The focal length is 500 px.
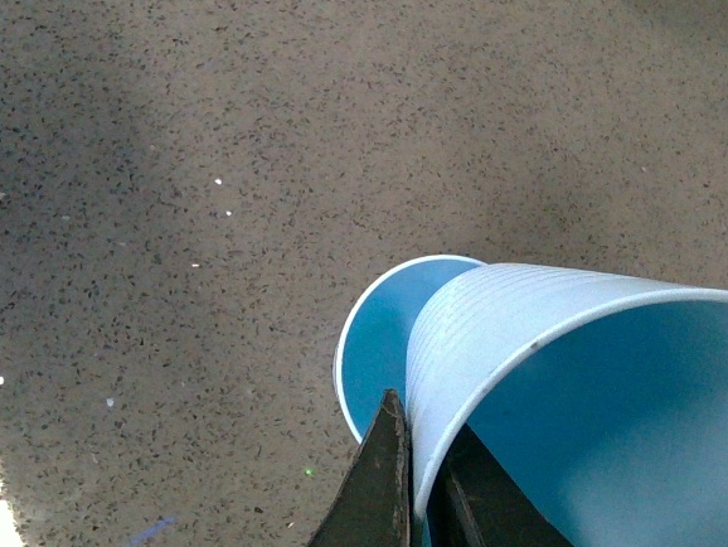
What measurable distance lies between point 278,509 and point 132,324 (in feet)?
0.33

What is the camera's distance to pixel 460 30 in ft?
0.94

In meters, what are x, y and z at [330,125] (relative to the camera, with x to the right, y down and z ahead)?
(-0.017, -0.074, 0.255)

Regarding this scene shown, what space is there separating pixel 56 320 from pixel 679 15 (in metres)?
0.41

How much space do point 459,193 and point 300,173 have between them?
0.08 metres

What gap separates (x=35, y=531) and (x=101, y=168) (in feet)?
0.50

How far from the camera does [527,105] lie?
0.939ft

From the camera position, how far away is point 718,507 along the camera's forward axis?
10.8 cm

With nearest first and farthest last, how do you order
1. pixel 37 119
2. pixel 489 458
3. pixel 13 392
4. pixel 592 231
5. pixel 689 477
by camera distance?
pixel 489 458, pixel 689 477, pixel 13 392, pixel 37 119, pixel 592 231

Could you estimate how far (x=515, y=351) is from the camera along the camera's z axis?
0.07 metres

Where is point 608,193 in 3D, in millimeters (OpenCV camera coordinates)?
(141, -46, 287)

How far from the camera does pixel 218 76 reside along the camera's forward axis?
246mm

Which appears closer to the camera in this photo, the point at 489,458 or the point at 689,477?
the point at 489,458

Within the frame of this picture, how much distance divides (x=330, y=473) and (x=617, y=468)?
12.8 cm

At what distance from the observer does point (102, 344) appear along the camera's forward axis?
0.21 metres

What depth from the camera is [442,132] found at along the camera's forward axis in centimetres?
26.9

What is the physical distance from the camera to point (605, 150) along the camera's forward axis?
29.3 cm

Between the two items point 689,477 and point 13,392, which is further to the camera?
point 13,392

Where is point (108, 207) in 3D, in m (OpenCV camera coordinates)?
(-0.112, -0.029, 0.222)

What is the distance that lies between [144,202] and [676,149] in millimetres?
305

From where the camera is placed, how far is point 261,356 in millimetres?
224

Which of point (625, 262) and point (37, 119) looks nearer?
point (37, 119)

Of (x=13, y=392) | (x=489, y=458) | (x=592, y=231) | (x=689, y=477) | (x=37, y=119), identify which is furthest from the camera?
(x=592, y=231)
